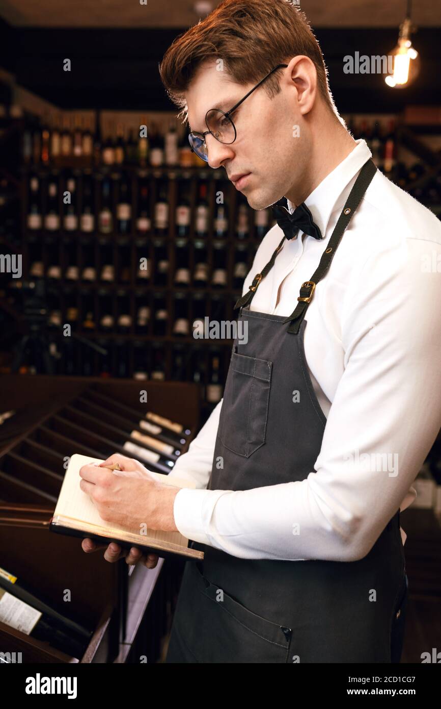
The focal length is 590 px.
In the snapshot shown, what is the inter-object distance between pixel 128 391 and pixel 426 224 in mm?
2130

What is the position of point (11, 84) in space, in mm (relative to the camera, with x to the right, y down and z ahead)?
(-2003, -2579, 5633)

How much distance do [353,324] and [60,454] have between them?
1.51m

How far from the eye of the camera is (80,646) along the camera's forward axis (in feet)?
4.72

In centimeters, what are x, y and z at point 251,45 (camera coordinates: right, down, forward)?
(5, -48, 92)

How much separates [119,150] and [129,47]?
88 cm

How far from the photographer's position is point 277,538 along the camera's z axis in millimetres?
891

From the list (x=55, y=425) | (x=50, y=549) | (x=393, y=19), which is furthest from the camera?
(x=393, y=19)

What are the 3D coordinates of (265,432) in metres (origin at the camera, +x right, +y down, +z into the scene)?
(0.08, 0.13, 1.02)

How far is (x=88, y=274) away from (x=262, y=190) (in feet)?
13.7

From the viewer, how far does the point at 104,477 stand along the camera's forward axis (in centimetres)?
102

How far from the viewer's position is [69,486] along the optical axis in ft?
3.60

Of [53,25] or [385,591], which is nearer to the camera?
[385,591]

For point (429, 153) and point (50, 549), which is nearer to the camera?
point (50, 549)

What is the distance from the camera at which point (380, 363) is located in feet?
2.65

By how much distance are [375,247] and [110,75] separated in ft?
15.6

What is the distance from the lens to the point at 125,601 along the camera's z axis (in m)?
1.62

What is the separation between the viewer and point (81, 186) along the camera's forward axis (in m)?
4.89

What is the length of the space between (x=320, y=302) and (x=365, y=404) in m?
0.21

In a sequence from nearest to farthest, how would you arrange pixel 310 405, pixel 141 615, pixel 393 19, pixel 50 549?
1. pixel 310 405
2. pixel 50 549
3. pixel 141 615
4. pixel 393 19

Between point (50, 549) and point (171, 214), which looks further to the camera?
point (171, 214)

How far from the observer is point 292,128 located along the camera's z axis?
96cm

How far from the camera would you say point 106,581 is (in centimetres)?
150
